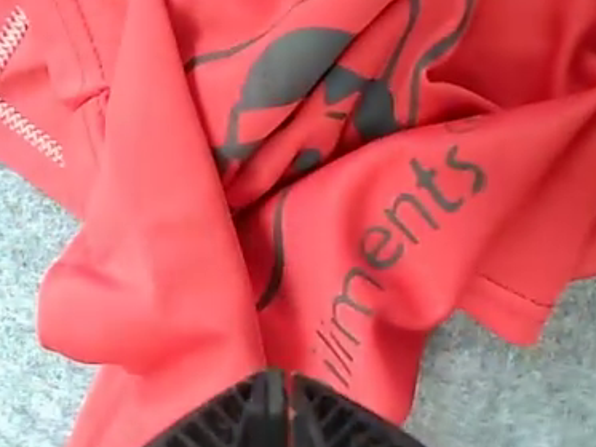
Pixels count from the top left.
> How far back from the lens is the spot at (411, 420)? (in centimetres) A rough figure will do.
Depth: 23 centimetres.
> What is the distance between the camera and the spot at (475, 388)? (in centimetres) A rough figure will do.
About 23 centimetres.
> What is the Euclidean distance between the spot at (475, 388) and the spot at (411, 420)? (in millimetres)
About 24 millimetres.
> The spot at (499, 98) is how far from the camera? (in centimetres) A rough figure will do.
Close to 20 centimetres.
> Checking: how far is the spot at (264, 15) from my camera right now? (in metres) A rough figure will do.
The spot at (264, 15) sits about 0.19 metres away.
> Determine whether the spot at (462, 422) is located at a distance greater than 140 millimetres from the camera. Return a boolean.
True
